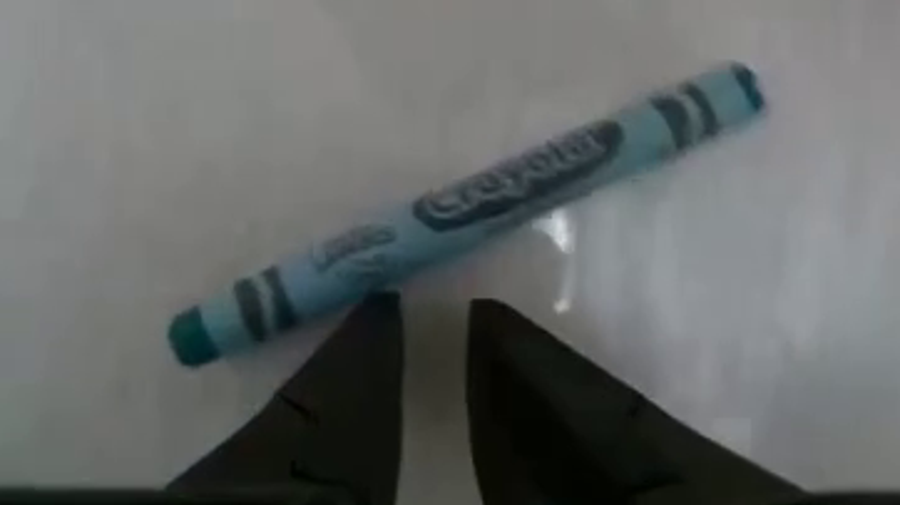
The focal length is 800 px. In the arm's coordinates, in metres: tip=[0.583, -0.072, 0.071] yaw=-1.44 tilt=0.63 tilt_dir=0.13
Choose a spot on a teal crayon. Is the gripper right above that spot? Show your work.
Teal crayon: pixel (466, 215)
Spot straight below the gripper: (442, 332)
Error right in the image ≈ 0.003 m
Error up in the image ≈ 0.016 m
Image right, in the arm's axes = (cos(yaw), sin(yaw)) = (cos(-1.44), sin(-1.44)) = (0.130, -0.991)
Image up, in the arm's axes = (-sin(yaw), cos(yaw)) = (0.991, 0.130)
Move = error right × image right + error up × image up = 0.003 × (0.130, -0.991) + 0.016 × (0.991, 0.130) = (0.016, -0.001) m
New position = tip + move = (0.583, -0.072) + (0.016, -0.001) = (0.599, -0.073) m
Length of the move = √(0.016² + (-0.001)²) = 0.016 m
Lined up (within 0.02 m)? 0.016 < 0.02, so yes
